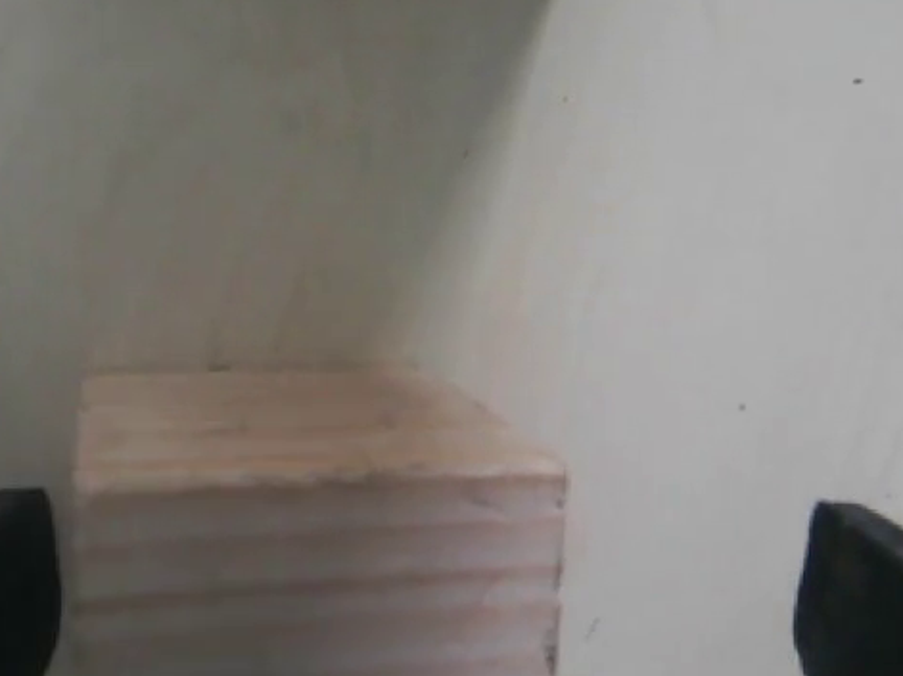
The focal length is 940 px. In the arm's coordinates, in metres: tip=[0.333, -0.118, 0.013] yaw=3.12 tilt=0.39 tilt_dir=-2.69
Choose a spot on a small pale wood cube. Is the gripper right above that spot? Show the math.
Small pale wood cube: at (323, 552)
Where the gripper would land: (444, 564)
Error right in the image ≈ -0.020 m
Error up in the image ≈ 0.014 m
Image right, in the arm's axes = (cos(yaw), sin(yaw)) = (cos(3.12), sin(3.12)) = (-1.000, 0.022)
Image up, in the arm's axes = (-sin(yaw), cos(yaw)) = (-0.022, -1.000)
Move = error right × image right + error up × image up = -0.020 × (-1.000, 0.022) + 0.014 × (-0.022, -1.000) = (0.020, -0.014) m
New position = tip + move = (0.333, -0.118) + (0.020, -0.014) = (0.353, -0.132) m
Distance to move = √(0.020² + (-0.014)²) = 0.024 m
Lined up (within 0.02 m)? 0.024 ≥ 0.02, so no
